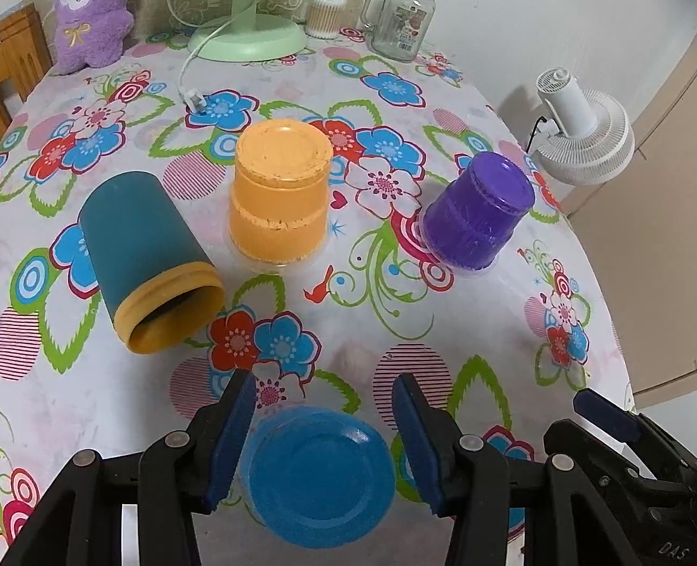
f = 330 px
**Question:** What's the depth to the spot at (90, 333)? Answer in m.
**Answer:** 0.166m.

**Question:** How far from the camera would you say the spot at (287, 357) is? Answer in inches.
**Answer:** 7.7in.

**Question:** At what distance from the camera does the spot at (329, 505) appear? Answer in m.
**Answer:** 0.095m.

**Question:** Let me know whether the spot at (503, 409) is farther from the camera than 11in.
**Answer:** No.

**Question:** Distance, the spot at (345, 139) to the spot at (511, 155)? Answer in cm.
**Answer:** 23.2cm.

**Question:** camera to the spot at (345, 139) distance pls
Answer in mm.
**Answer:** 296mm.

